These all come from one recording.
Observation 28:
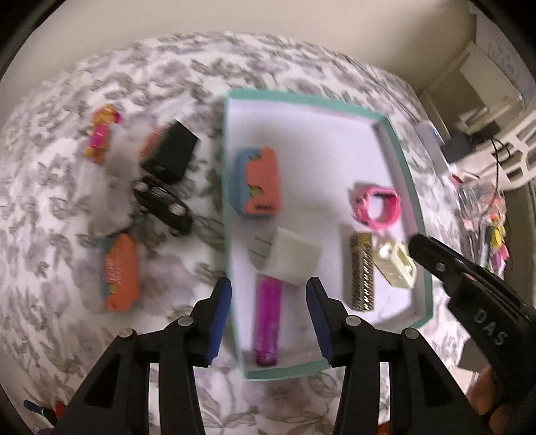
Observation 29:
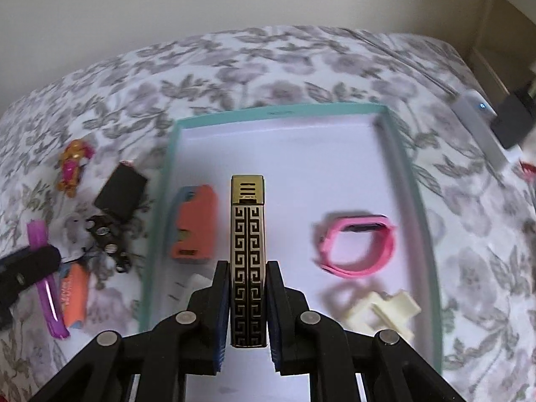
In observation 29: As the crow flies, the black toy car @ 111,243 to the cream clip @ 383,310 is 23.2 cm.
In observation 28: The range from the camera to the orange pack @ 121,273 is 14.3 cm.
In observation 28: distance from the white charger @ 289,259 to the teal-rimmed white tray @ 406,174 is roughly 20.3 cm
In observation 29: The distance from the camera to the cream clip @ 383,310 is 15.2 cm.
